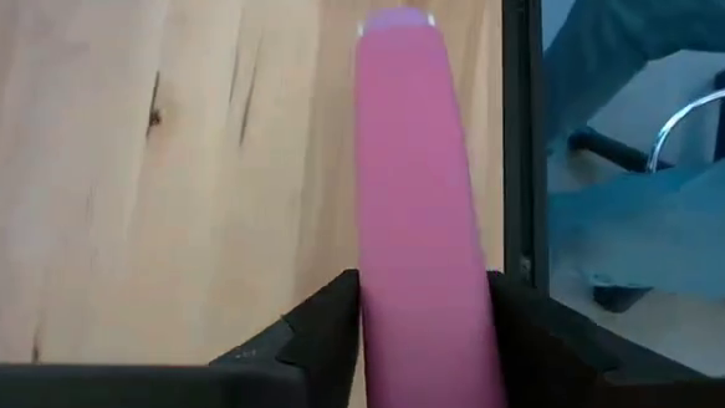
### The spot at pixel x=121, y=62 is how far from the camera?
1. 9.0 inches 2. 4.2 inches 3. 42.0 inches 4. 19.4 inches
1.

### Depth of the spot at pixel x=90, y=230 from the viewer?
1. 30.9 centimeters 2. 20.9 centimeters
2.

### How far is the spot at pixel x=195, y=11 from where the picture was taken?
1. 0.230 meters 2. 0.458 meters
1.

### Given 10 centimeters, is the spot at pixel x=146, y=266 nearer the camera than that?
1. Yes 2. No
2.

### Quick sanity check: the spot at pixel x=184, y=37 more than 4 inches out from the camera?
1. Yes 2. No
1.

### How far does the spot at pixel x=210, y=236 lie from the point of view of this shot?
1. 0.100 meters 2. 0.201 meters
2.

